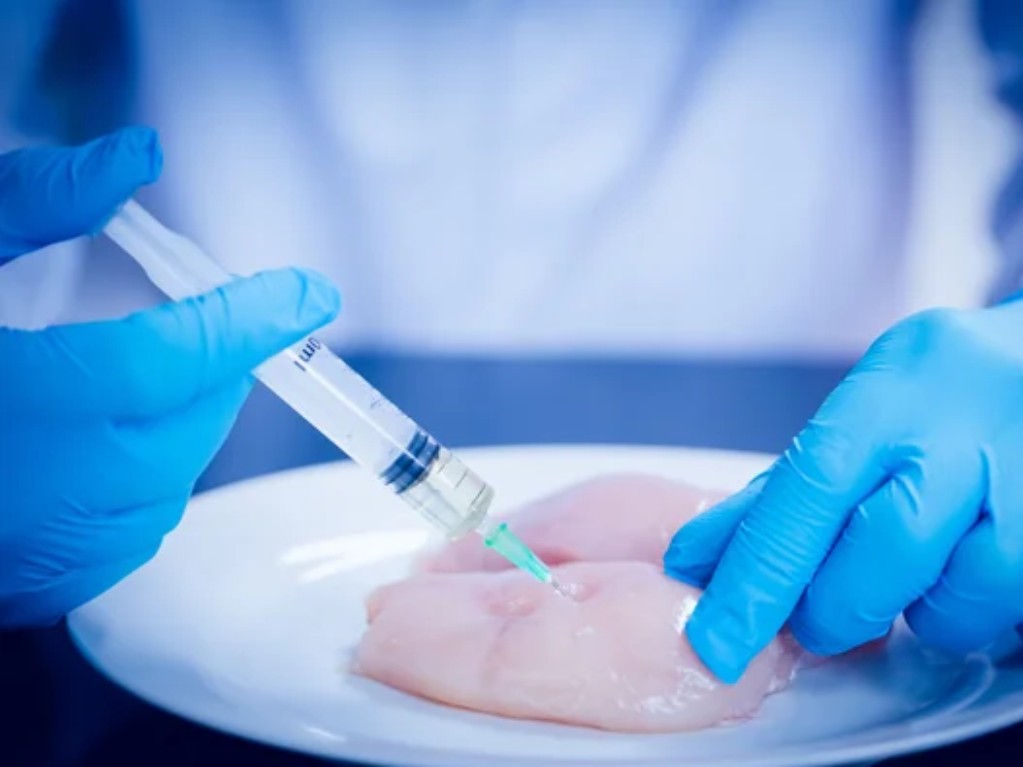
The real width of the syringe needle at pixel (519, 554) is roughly 0.7 centimetres.
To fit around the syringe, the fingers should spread 2.0 centimetres.
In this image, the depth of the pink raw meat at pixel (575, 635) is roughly 50.4 centimetres.
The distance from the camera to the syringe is 50.9 centimetres.
